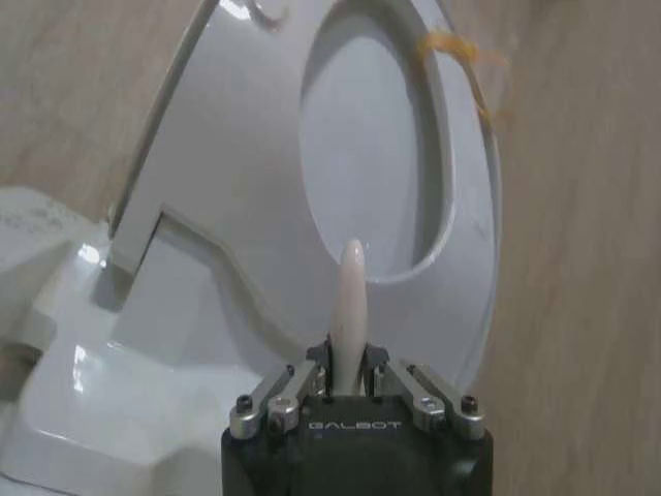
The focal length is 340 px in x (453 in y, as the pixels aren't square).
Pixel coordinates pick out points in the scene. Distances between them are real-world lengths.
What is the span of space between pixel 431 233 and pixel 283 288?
0.631ft

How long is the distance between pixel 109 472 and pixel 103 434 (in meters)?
0.02

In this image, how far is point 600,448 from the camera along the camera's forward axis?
1.631ft

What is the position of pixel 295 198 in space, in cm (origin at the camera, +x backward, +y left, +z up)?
(-29.4, 3.3, 3.6)

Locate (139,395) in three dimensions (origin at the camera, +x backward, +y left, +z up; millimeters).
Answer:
(-251, 144, -79)

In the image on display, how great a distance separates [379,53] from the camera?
1.465 feet

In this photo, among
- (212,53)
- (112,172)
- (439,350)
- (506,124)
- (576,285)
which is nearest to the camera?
(212,53)

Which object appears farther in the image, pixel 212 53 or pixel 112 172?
pixel 112 172

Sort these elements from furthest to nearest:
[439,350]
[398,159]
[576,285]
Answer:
1. [576,285]
2. [398,159]
3. [439,350]

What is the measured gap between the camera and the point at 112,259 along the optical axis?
0.876ft

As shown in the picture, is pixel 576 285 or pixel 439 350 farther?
pixel 576 285

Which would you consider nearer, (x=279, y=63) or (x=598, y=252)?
(x=279, y=63)

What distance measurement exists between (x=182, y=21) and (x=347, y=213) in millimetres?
427

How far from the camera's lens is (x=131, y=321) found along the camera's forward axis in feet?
0.87

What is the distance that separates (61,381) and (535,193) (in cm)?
83.6

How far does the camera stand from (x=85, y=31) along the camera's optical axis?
20.26 inches

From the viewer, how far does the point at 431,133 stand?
434 millimetres

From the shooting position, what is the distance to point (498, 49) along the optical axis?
94.6cm

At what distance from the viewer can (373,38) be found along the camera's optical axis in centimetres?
44.4

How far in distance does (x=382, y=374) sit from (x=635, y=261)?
603 mm

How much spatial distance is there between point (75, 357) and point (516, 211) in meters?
0.81

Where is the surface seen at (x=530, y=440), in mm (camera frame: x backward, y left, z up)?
(-576, -341, -242)

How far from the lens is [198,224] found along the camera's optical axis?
10.77 inches
